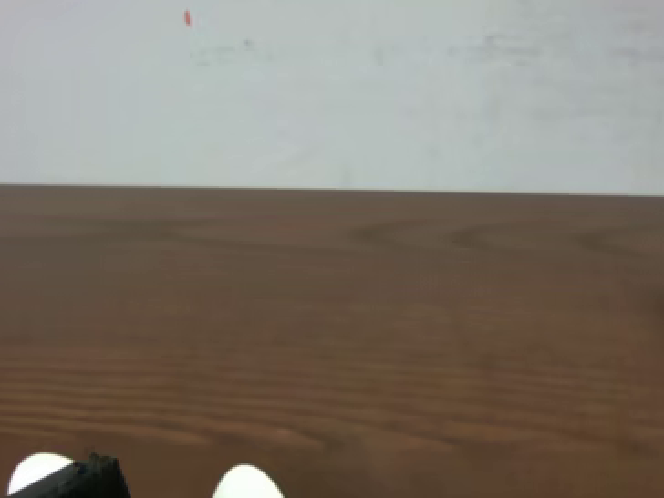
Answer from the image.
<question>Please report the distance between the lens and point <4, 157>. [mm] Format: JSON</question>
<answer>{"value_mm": 661}</answer>
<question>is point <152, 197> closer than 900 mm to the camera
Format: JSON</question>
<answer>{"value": true}</answer>
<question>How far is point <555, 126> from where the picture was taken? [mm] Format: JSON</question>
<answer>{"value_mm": 568}</answer>
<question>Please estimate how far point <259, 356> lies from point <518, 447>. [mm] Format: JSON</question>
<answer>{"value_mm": 173}</answer>
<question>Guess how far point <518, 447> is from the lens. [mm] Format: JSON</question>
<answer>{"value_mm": 307}</answer>
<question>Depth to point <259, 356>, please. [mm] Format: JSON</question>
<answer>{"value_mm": 390}</answer>
